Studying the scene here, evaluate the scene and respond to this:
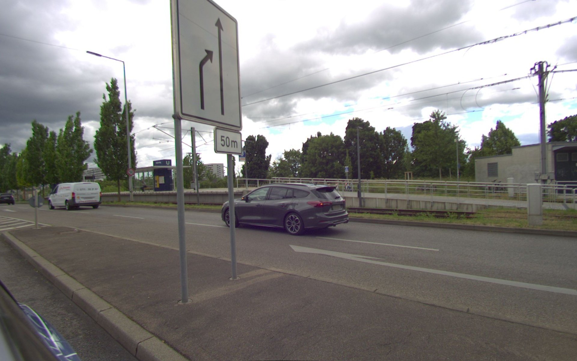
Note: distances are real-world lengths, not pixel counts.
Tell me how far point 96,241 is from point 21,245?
1671 mm

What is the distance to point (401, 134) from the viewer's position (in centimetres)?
4693

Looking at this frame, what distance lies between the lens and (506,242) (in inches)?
273

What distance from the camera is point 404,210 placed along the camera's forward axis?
49.9ft

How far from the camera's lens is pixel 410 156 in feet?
116

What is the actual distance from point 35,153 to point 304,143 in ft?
123

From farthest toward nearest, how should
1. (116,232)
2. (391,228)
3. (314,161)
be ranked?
1. (314,161)
2. (116,232)
3. (391,228)

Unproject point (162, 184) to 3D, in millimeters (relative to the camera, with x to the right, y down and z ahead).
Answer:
(-14135, 616, 34787)

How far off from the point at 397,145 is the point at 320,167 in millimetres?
13506

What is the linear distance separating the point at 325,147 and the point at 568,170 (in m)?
26.1

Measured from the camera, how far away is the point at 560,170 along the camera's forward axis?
22392 mm

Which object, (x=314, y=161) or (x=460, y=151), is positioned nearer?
(x=460, y=151)

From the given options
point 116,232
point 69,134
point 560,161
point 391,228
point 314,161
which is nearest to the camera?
point 391,228

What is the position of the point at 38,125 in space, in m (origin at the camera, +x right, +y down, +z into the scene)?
(-32.10, -6.82, 39.26)

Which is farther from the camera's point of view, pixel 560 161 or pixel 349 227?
pixel 560 161

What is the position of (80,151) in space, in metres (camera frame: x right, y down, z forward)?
(-22.19, -2.99, 32.68)

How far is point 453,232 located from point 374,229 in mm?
2140

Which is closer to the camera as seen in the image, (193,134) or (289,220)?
(289,220)

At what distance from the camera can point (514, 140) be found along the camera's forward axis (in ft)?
129

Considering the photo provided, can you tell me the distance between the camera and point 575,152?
2230 centimetres

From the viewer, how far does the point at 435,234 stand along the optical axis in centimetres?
813

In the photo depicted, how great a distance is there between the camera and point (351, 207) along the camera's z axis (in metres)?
7.71

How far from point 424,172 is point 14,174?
6347 cm
